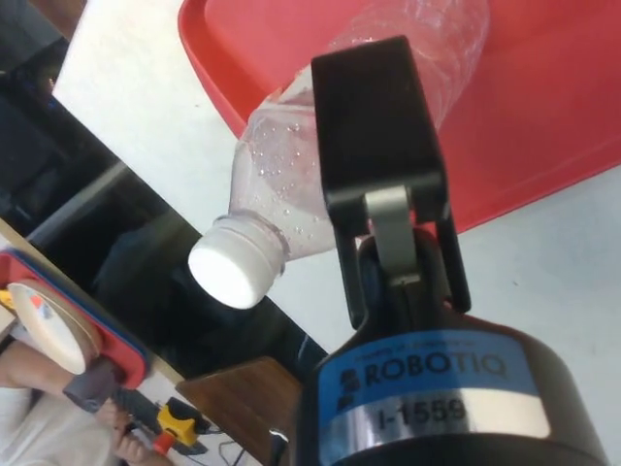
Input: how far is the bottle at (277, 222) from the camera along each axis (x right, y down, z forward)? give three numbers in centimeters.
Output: -1.3, -0.8, 22.4
